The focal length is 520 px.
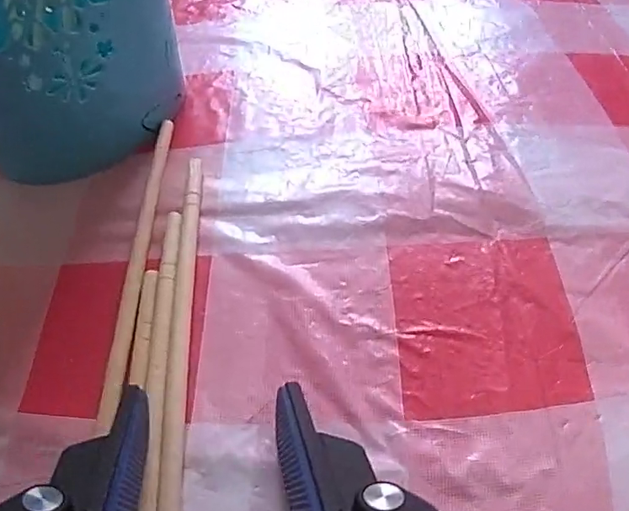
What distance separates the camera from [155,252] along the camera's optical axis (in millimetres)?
165

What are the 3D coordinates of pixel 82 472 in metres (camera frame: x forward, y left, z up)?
(0.081, 0.041, -0.040)

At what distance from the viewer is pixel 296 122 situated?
0.657 ft

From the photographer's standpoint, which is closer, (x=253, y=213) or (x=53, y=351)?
(x=53, y=351)

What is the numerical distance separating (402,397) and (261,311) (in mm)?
48

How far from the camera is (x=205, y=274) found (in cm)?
15.8

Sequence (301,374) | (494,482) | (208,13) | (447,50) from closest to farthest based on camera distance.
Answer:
(494,482) < (301,374) < (447,50) < (208,13)

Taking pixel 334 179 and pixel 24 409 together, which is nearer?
pixel 24 409

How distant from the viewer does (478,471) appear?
0.11 metres

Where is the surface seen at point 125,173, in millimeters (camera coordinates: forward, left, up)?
(191, 73, 33)

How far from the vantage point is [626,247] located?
15.1 cm

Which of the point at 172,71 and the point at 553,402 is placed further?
the point at 172,71

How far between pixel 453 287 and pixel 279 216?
0.198 feet

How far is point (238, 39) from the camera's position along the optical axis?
0.25 meters

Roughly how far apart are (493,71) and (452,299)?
124 mm

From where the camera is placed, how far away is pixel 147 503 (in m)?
0.11

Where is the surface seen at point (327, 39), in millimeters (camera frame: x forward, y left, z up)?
(240, -9, 106)

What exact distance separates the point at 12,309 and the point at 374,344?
119 millimetres

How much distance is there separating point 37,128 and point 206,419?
0.408ft

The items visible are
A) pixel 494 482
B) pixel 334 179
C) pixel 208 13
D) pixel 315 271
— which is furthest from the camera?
pixel 208 13

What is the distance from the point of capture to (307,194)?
175 mm

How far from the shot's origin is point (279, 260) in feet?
0.52

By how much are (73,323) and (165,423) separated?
50mm
